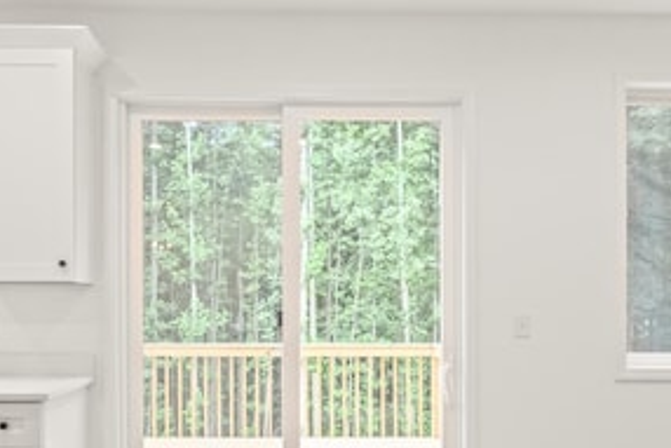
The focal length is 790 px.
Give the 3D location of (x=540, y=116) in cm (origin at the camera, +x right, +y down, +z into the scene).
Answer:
(99, -51, 397)

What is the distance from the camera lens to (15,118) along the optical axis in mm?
3405

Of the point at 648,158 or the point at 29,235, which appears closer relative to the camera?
the point at 29,235

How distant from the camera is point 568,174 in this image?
395 cm

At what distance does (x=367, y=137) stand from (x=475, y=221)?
2.22ft

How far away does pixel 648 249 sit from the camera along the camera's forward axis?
4.08 meters

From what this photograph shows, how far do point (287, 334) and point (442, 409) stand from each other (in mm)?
863

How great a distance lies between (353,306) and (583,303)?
1111 mm

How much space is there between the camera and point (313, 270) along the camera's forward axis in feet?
12.9

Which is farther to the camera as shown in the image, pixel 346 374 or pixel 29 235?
pixel 346 374

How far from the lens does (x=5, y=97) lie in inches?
134

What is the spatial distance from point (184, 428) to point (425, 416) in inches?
49.9

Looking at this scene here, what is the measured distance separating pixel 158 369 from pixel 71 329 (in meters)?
0.51

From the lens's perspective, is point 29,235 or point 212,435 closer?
point 29,235

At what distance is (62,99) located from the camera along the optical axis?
3430 millimetres

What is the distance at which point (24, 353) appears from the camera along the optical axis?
12.0 feet

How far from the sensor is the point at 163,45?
388 cm

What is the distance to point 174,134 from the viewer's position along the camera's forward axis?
13.1ft

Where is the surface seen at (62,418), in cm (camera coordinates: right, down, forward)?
(-116, 82, 323)

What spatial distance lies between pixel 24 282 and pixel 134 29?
132 centimetres

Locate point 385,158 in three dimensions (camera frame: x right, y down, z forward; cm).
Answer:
(24, -31, 401)
